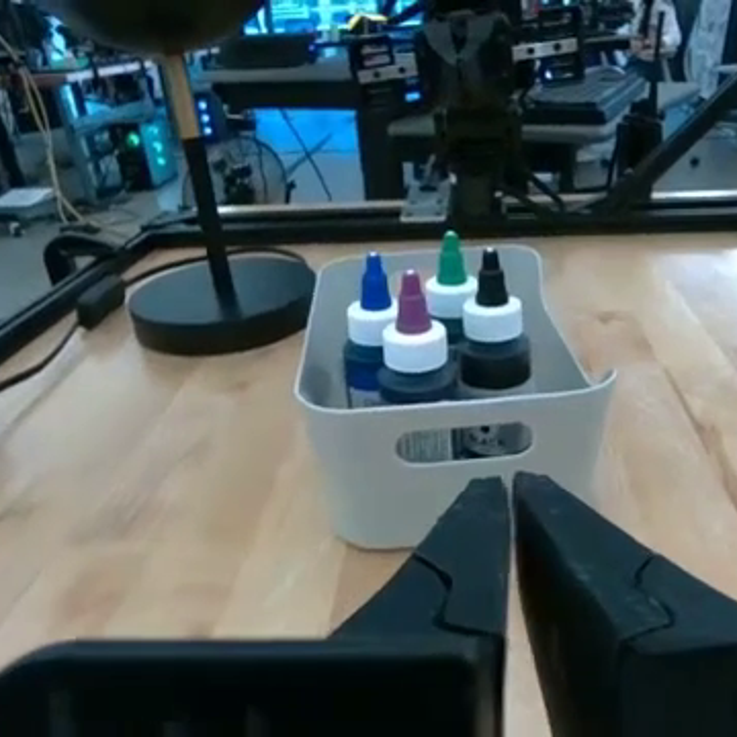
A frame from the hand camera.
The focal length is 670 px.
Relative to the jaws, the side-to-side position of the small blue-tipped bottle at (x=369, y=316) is 4 centimeters to the left.
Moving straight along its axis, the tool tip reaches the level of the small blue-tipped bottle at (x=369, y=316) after 20 centimeters.
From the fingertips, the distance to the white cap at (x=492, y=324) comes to 20 centimeters.
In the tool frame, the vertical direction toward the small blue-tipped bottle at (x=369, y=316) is down.
